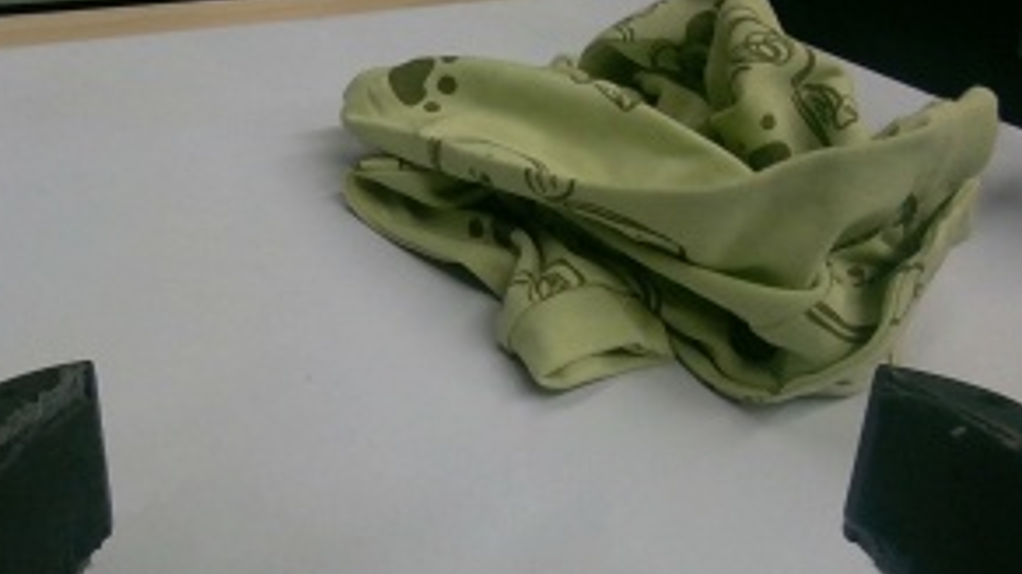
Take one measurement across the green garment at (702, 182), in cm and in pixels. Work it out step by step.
True span ≈ 19.5 cm
Edge pixels: (364, 158), (975, 202)
Span in the image = √((975 - 364)² + (202 - 158)²) = 613 px
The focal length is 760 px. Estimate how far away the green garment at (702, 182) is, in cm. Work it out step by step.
Distance from the camera = focal length · true span / span in the image = 760 · 19.5 / 613 = 24.2 cm
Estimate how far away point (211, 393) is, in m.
0.205
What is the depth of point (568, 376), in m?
0.227
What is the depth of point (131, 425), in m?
0.192
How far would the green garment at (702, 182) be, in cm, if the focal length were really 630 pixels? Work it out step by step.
Distance from the camera = focal length · true span / span in the image = 630 · 19.5 / 613 = 20.0 cm
